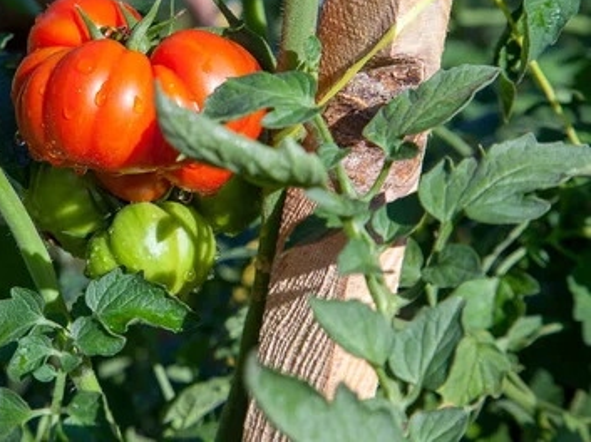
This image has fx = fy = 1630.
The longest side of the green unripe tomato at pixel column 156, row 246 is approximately 0.051 metres.
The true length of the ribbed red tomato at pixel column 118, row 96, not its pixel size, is 0.097 metres.
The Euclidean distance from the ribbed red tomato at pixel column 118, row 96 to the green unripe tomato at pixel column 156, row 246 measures 0.071 metres.
